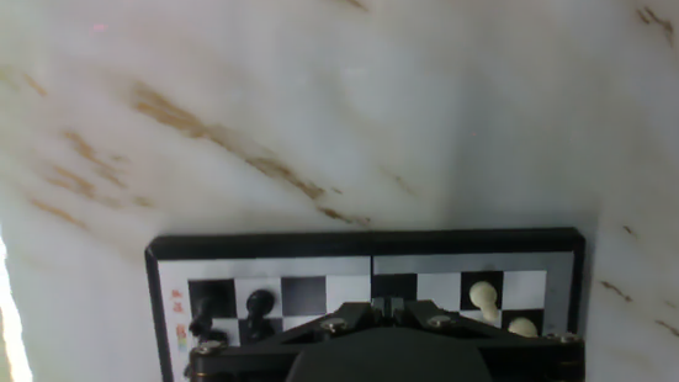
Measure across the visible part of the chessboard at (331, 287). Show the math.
Actual size ~ 21.3 cm
Edge pixels: (152, 310), (582, 257)
Size in pixels = sqrt((582 - 152)**2 + (310 - 257)**2) = 433 px
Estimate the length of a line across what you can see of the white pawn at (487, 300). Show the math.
Actual size ~ 1.9 cm
Edge pixels: (474, 284), (497, 314)
Size in pixels = sqrt((497 - 474)**2 + (314 - 284)**2) = 38 px
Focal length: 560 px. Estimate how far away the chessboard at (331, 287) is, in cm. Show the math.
Distance from the camera = focal length * actual size / size in pixels = 560 * 21.3 / 433 = 27.5 cm
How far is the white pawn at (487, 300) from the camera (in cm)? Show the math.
Distance from the camera = focal length * actual size / size in pixels = 560 * 1.9 / 38 = 28.0 cm
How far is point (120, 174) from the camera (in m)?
0.266
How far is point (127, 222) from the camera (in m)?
0.273
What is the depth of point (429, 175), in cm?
27.6
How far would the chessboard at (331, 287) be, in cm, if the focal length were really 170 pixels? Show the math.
Distance from the camera = focal length * actual size / size in pixels = 170 * 21.3 / 433 = 8.4 cm
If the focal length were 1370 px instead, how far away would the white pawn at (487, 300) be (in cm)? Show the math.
Distance from the camera = focal length * actual size / size in pixels = 1370 * 1.9 / 38 = 68.5 cm
